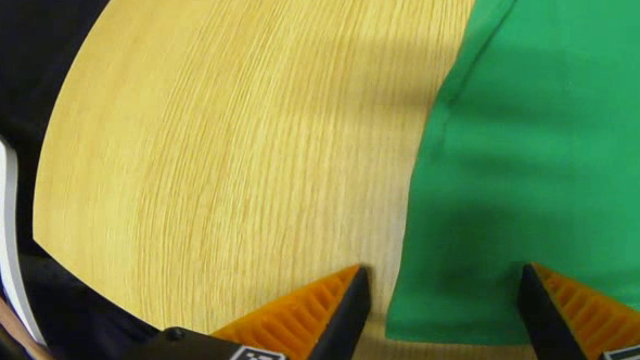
In this photo, of pixel (311, 335) and pixel (175, 150), the more distant one is pixel (175, 150).
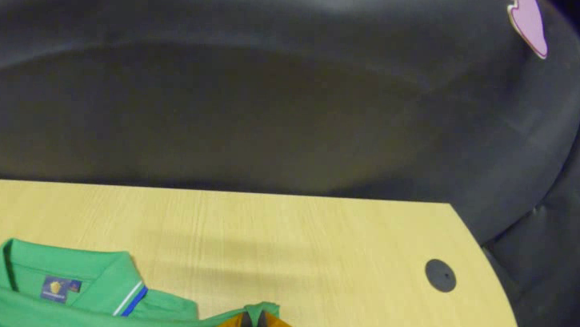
In this photo, of pixel (389, 183) and pixel (249, 302), the more distant one is pixel (389, 183).
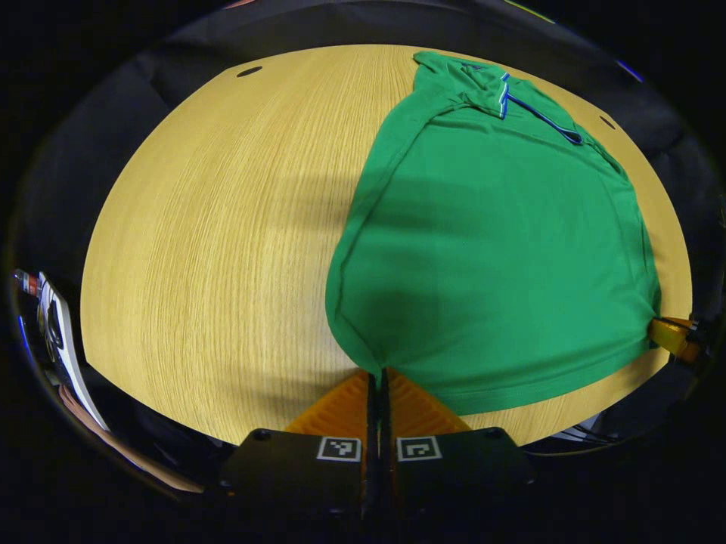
In this photo, of pixel (420, 426) and pixel (544, 186), the more distant one is pixel (544, 186).
